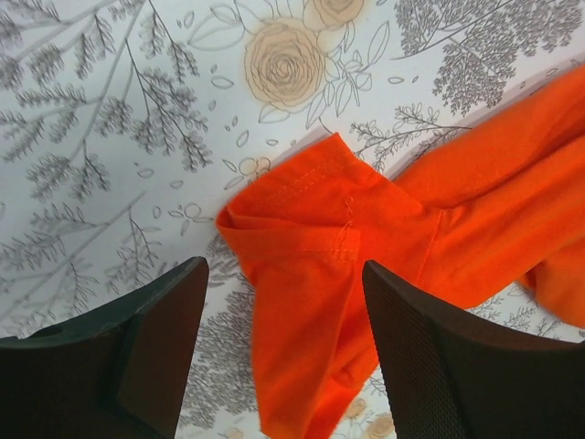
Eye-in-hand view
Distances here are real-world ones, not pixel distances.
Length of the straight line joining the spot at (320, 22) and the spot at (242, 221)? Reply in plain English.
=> The spot at (320, 22) and the spot at (242, 221) are 10 cm apart.
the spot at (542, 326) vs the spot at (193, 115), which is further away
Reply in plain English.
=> Of the spot at (542, 326) and the spot at (193, 115), the one farther from the camera is the spot at (542, 326).
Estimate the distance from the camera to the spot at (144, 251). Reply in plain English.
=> Judging by eye, the spot at (144, 251) is 19 cm from the camera.
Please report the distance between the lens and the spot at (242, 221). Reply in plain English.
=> Seen from the camera, the spot at (242, 221) lies at a depth of 18 cm.
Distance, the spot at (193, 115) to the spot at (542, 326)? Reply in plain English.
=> The spot at (193, 115) and the spot at (542, 326) are 32 cm apart.
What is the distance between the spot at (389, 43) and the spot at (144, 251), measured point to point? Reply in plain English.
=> In the real scene, the spot at (389, 43) and the spot at (144, 251) are separated by 16 cm, point to point.
